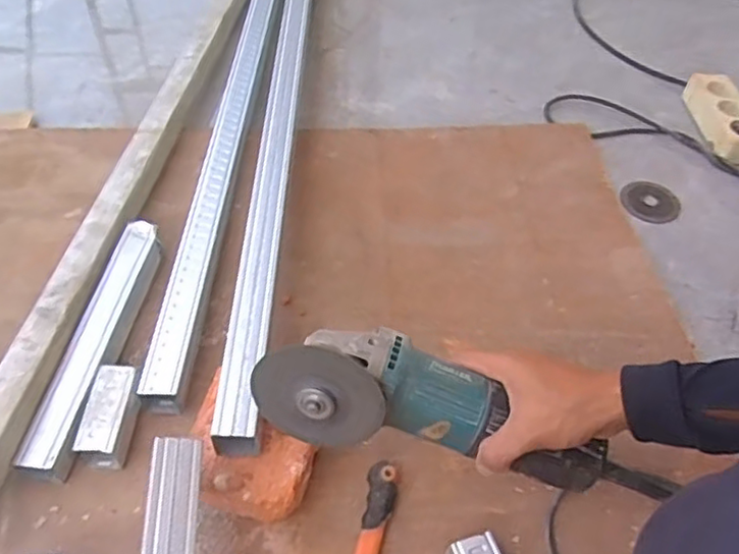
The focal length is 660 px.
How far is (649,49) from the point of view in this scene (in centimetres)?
107.5

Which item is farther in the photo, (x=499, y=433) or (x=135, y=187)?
(x=135, y=187)

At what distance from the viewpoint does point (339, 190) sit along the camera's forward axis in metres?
0.832

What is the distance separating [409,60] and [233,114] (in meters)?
0.332

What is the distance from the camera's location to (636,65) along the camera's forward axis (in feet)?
3.480

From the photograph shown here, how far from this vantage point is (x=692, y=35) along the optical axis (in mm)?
1106

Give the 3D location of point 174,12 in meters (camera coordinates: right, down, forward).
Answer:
(-0.331, -0.450, 1.129)

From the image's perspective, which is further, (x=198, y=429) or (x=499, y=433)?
(x=198, y=429)

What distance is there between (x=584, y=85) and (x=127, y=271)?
716 millimetres

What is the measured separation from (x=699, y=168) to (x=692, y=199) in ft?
0.223

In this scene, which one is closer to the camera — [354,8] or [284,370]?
[284,370]

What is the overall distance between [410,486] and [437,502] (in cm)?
2.8

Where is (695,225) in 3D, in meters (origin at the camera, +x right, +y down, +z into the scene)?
(0.409, -0.065, 0.833)

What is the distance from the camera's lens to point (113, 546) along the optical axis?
55.4 centimetres

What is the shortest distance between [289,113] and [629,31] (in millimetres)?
651

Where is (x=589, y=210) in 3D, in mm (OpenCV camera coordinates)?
(274, -83, 826)

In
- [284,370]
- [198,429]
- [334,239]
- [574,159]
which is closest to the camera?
[284,370]

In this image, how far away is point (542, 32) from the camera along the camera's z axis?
1131mm

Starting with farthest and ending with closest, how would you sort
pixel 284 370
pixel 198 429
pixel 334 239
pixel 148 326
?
pixel 334 239 > pixel 148 326 > pixel 198 429 > pixel 284 370

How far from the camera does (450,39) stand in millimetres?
1115

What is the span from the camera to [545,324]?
70.2cm

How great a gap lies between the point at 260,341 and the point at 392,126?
0.487 m

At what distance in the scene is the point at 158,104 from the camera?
0.861 metres
